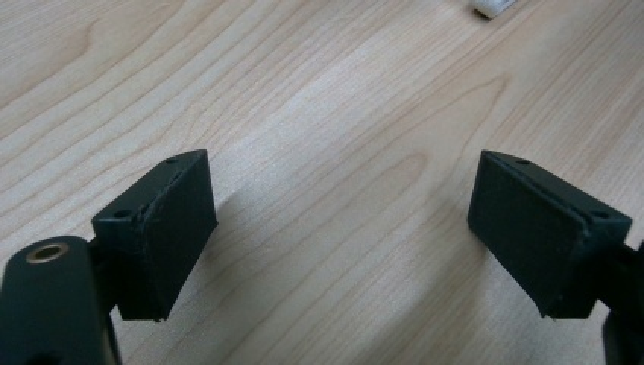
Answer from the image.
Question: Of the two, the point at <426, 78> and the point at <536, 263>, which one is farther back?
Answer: point at <426, 78>

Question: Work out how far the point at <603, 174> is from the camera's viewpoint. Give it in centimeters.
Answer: 11.2

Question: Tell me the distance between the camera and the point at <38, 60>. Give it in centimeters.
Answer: 12.3

